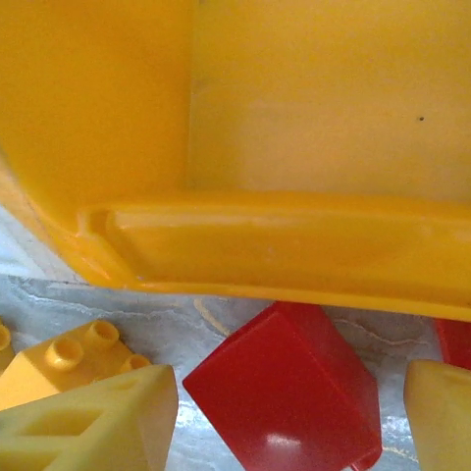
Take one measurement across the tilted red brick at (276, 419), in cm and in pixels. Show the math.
Real span ~ 4.3 cm
Edge pixels: (232, 453), (359, 357)
Apparent span = sqrt((359 - 232)**2 + (453 - 357)**2) = 159 px
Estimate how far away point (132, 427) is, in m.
0.070
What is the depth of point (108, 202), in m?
0.078
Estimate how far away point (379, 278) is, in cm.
7.3
